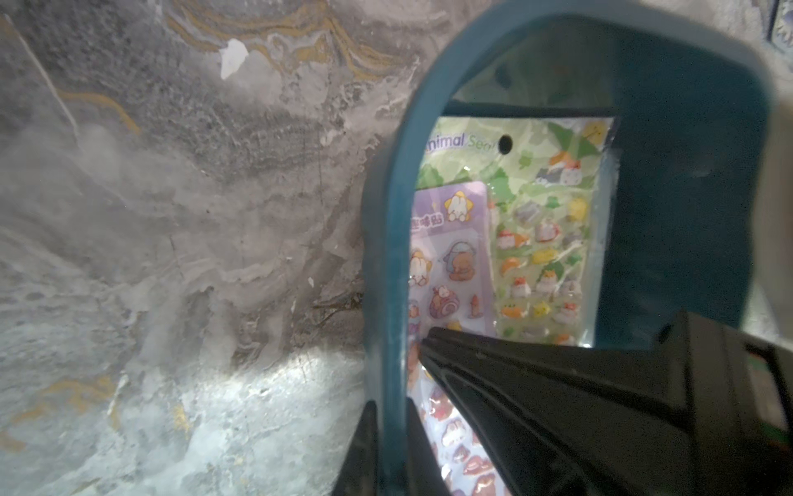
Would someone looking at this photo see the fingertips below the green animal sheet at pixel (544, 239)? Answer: yes
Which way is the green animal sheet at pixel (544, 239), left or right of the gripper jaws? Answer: right
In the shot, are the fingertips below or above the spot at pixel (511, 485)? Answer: above
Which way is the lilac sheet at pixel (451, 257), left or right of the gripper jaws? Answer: right
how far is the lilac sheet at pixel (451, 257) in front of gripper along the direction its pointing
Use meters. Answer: 0.05 meters
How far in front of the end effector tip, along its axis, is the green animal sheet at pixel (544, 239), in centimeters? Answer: 6 centimeters
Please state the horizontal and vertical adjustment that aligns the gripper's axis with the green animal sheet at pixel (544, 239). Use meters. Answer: 0.08 meters right and 0.03 meters up
